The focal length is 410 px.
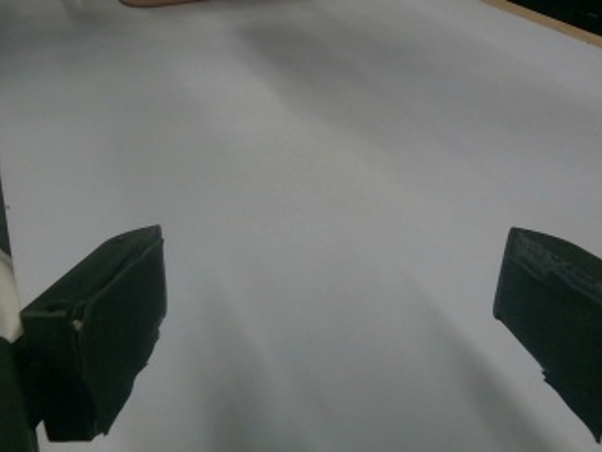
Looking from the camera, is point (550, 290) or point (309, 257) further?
point (309, 257)

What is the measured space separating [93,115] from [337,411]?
238 millimetres

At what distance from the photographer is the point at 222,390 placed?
0.484 ft

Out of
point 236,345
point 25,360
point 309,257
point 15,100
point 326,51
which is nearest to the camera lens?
point 25,360

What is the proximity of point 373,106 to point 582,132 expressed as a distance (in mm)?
143

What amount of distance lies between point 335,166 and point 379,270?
7.7cm

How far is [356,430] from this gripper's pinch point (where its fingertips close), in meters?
0.071

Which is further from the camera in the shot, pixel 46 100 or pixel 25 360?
pixel 46 100

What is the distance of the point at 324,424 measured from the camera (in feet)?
0.464

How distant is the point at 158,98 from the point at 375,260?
19.4cm

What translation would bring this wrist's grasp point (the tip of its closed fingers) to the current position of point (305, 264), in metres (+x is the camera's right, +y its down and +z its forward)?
(-0.003, 0.012, 0.077)

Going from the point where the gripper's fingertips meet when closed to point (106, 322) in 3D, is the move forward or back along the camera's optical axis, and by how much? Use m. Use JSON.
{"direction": "back", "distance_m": 0.043}

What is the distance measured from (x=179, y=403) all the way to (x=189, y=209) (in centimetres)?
9.9

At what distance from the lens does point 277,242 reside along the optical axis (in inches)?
7.82

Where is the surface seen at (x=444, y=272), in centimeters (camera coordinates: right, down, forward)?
(6.7, 2.1, 19.1)

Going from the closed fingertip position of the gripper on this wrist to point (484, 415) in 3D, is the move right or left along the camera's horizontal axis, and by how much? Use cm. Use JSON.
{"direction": "right", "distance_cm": 6.0}

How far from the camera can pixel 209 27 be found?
0.379 metres

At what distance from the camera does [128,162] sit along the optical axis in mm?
234

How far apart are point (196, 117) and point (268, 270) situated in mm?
137

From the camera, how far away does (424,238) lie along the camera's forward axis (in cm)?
20.5

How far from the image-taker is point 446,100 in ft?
0.998

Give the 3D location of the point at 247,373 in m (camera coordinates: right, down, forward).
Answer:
(-0.020, 0.055, 0.152)

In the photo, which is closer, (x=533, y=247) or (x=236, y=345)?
(x=533, y=247)

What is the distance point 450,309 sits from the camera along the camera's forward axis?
0.580ft

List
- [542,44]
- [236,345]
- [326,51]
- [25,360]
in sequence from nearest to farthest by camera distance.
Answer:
[25,360] < [236,345] < [326,51] < [542,44]

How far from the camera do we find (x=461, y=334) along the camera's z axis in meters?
0.169

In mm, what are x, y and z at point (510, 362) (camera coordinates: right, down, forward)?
(82, 53, 161)
